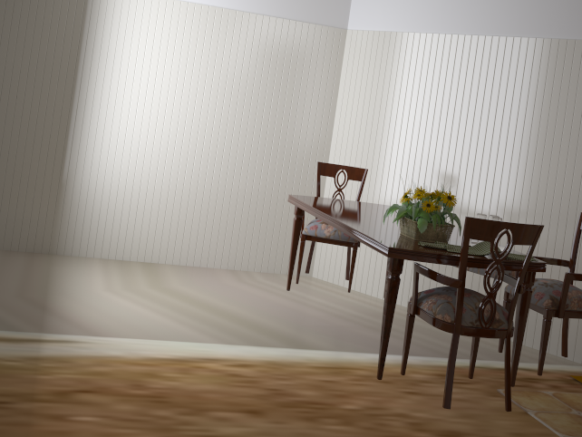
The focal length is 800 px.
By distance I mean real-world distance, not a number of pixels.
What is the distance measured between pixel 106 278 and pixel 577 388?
2.93m

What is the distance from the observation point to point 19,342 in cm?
387

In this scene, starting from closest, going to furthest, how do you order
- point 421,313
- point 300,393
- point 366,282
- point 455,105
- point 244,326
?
point 421,313
point 300,393
point 244,326
point 455,105
point 366,282

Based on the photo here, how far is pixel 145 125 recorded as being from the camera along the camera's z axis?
584cm

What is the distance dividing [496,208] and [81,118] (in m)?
2.96

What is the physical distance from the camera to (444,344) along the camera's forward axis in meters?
4.96

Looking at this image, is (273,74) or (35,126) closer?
(35,126)

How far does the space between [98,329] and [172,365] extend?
59 cm

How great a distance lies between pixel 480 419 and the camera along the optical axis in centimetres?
376

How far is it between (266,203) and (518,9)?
234 cm

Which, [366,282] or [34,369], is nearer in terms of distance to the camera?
[34,369]

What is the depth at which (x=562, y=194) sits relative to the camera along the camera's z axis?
197 inches

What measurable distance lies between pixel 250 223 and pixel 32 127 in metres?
1.75

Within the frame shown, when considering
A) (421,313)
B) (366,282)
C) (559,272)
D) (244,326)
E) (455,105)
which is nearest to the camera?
(421,313)

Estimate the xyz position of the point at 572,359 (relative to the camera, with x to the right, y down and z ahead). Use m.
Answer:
(1.70, 0.84, 5.01)

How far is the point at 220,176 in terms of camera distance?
6055 millimetres

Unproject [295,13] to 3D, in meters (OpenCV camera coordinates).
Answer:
(0.03, -1.57, 6.01)

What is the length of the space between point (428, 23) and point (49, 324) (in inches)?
129

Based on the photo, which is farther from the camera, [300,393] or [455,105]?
[455,105]

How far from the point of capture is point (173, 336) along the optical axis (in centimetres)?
431

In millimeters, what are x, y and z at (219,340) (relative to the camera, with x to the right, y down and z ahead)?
(-377, 637, 4368)

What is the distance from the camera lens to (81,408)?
10.6 feet

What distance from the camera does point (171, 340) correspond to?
424 cm
